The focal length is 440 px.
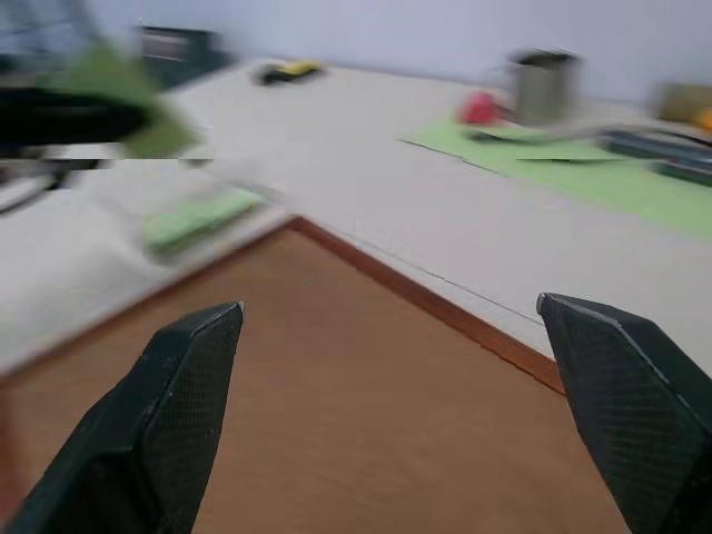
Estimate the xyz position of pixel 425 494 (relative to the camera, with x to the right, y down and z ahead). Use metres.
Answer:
(0.036, 0.110, 0.211)

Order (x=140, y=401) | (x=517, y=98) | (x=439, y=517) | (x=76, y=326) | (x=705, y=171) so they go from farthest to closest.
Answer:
(x=517, y=98), (x=705, y=171), (x=76, y=326), (x=439, y=517), (x=140, y=401)

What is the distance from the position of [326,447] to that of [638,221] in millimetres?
324

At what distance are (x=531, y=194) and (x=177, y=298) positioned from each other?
1.101 feet

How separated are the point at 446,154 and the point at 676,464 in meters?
0.477

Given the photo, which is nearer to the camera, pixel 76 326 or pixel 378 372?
pixel 378 372

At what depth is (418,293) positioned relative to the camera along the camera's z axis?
31.5 centimetres

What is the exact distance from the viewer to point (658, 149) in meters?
0.441

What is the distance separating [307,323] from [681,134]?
1.525 ft

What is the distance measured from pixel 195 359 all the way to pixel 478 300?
27.2 centimetres

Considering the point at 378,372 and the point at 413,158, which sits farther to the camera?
the point at 413,158

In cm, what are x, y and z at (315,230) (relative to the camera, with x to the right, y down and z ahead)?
(-3.2, -3.3, 39.3)

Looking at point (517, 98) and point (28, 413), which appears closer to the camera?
point (28, 413)

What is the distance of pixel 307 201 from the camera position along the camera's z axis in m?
0.451

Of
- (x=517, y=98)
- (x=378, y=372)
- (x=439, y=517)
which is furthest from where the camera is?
(x=517, y=98)

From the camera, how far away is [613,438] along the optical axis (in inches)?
2.94

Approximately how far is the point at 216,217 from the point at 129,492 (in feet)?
1.335

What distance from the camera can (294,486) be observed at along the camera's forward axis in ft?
0.725

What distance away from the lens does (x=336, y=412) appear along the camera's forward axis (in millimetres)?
251

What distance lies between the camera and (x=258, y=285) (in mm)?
344

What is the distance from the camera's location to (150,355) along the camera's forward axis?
0.234ft

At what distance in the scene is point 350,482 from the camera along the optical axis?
0.219 meters

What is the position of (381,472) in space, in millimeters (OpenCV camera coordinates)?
(15, 104, 222)
